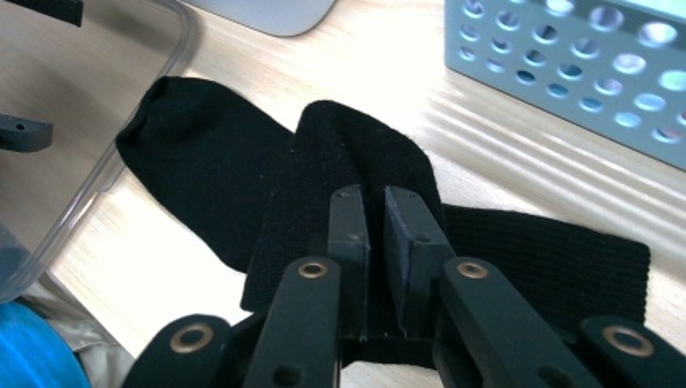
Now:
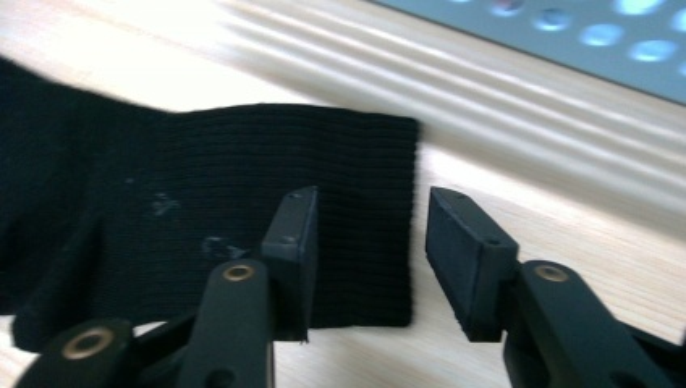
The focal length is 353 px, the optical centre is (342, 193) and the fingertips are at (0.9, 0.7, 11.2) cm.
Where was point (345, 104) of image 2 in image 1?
[581, 221]
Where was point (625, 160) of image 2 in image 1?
out of view
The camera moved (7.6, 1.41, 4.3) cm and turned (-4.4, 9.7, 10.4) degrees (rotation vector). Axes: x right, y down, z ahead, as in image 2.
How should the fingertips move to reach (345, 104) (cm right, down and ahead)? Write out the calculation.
In image 1: (581, 221)
Lens distortion: small
Without the rotation = (581, 221) rotated by (4.4, -9.7, -10.4) degrees = (501, 158)
Disparity in x = 501 - 345 = 156 px
Pixels from centre = 501 - 342 = 159 px
Depth = (focal length * move right - pixels from centre * move ahead) / disparity = (353 * 7.6 - 159 * 4.3) / 156 = (2682.8 - 683.7) / 156 = 1999.1 / 156 = 12.8 cm
Right of the camera = (x - centre x) * depth / focal length = (345 - 342) * 12.8 / 353 = 0.1 cm
Down from the camera = (y - centre y) * depth / focal length = (104 - 193) * 12.8 / 353 = -3.2 cm
From the fingertips = (right, down, depth) - fingertips = (0.1, -3.2, 12.8) - (0.9, 0.7, 11.2) = (-0.8, -3.9, 1.6) cm
Between the fingers? no
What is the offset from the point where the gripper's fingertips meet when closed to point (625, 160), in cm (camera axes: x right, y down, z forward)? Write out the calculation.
In image 1: out of view, so can't triangulate
Estimated depth ~ 12.3 cm
Right of the camera = (x - centre x) * depth / focal length = (625 - 342) * 12.3 / 353 = 9.9 cm
Down from the camera = (y - centre y) * depth / focal length = (160 - 193) * 12.3 / 353 = -1.1 cm
From the fingertips = (right, down, depth) - fingertips = (9.9, -1.1, 12.3) - (0.9, 0.7, 11.2) = (9.0, -1.8, 1.1) cm
Between the fingers? no
